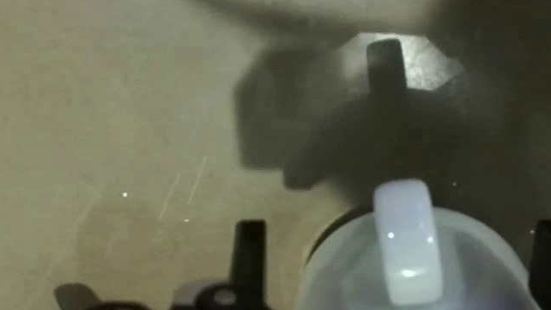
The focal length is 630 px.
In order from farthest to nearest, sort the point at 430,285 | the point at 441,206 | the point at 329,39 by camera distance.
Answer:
the point at 441,206
the point at 329,39
the point at 430,285

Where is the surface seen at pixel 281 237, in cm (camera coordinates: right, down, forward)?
(0.2, 2.9, 21.9)

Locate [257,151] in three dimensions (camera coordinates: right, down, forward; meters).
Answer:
(-0.006, -0.001, 0.204)

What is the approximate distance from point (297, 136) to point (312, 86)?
1.8cm

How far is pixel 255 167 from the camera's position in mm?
207

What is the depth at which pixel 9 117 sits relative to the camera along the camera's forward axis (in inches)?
8.17

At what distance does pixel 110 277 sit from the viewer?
23.9 centimetres

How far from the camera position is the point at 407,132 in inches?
7.65

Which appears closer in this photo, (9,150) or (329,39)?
(329,39)

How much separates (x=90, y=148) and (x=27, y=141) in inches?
0.85

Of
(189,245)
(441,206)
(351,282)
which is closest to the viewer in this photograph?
(351,282)

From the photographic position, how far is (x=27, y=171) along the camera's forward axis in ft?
0.715

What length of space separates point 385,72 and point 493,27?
3.2 cm

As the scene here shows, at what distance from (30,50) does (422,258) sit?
133 millimetres

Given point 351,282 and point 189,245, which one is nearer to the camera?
point 351,282

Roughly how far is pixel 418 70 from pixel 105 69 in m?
0.094

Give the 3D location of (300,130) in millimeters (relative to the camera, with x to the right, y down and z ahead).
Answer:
(8, -8, 198)

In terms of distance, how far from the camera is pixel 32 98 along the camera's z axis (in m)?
0.203

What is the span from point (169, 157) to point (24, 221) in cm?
6.4

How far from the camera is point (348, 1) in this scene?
6.95 inches

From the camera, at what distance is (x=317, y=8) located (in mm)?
179

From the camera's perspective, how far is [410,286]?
5.47 inches

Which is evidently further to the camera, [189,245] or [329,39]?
[189,245]
